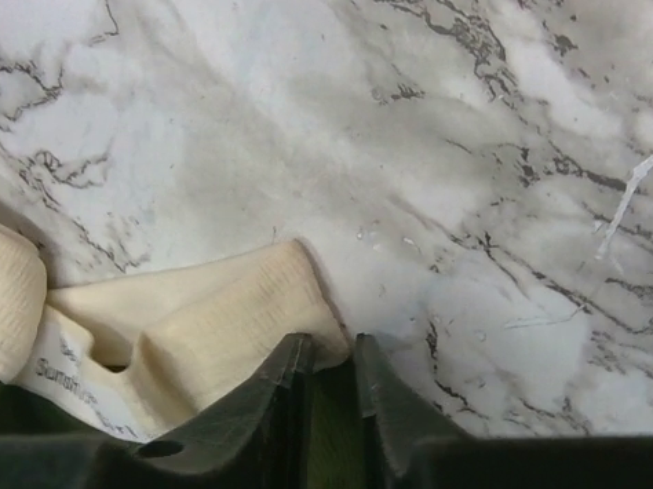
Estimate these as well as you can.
When you look at this photo, can you tell me which of the two, the spot at pixel [622, 203] or the spot at pixel [30, 105], is positioned farther away from the camera that took it?
I think the spot at pixel [30, 105].

Distance, the spot at pixel [137, 364] to the spot at pixel [139, 186]?
Just about 5.2cm.

Quick one: how much further out is the spot at pixel [62, 171] than the spot at pixel [434, 197]?
I'd say 3.8cm.

Tell me how far into the scene the spot at pixel [139, 186] sits, measured from the camera.
Estimated at 16.4cm.

Tell me the distance between the spot at pixel [434, 197] and the spot at pixel [622, 203].
It comes to 4.3cm.

Compute the norm of the vector from the spot at pixel [273, 336] to the spot at pixel [30, 105].
It comes to 10.3cm.

Give me the depth of the spot at pixel [273, 336].
Depth: 15.3cm.

